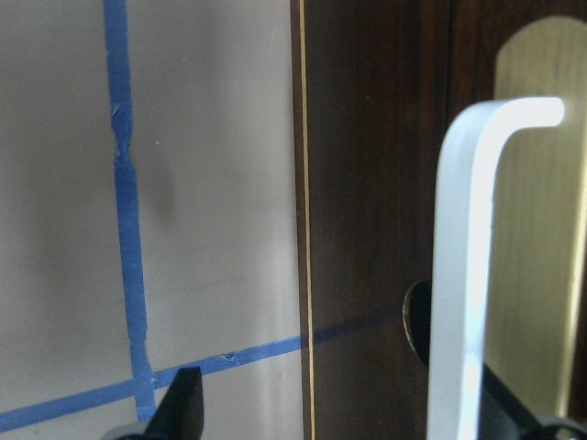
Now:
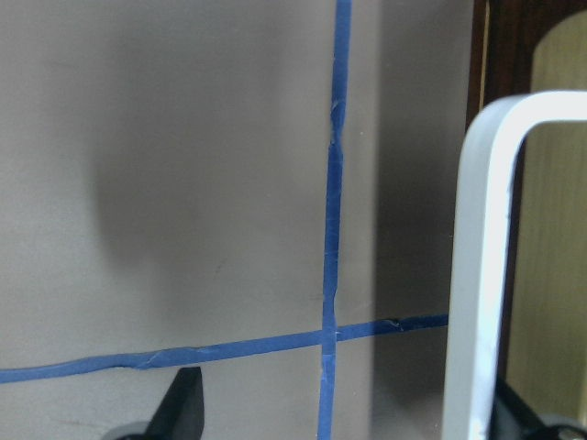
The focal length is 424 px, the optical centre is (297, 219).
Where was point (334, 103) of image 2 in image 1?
[114, 107]
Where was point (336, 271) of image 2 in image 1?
[143, 309]
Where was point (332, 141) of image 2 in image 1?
[117, 154]
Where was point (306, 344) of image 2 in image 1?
[113, 398]
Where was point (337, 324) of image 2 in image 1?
[154, 370]
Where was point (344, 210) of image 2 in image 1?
[145, 236]
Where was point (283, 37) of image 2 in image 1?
[28, 25]
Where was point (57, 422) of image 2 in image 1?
out of view
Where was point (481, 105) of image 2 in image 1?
[304, 105]
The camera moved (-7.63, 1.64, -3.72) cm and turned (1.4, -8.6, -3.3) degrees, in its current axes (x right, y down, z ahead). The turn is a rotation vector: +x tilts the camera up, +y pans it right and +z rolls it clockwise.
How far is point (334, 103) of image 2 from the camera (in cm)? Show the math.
In image 1: (114, 107)
Lens distortion: small
Corrected for the turn = (114, 107) rotated by (-1.4, 8.6, 3.3) degrees = (192, 115)
Shift in x = 192 - 334 = -142 px
Pixels from centre = 192 - 297 = -105 px
Depth = (focal length × move right - pixels from centre × move ahead) / shift = (424 × (-7.63) - (-105) × (-3.72)) / (-142) = (-3235.12 - 390.6) / (-142) = -3625.72 / (-142) = 25.5 cm
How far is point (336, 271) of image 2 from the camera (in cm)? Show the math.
In image 1: (143, 309)
Lens distortion: small
Corrected for the turn = (143, 309) rotated by (-1.4, 8.6, 3.3) degrees = (206, 309)
Shift in x = 206 - 336 = -130 px
Pixels from centre = 206 - 297 = -91 px
Depth = (focal length × move right - pixels from centre × move ahead) / shift = (424 × (-7.63) - (-91) × (-3.72)) / (-130) = (-3235.12 - 338.52) / (-130) = -3573.64 / (-130) = 27.5 cm
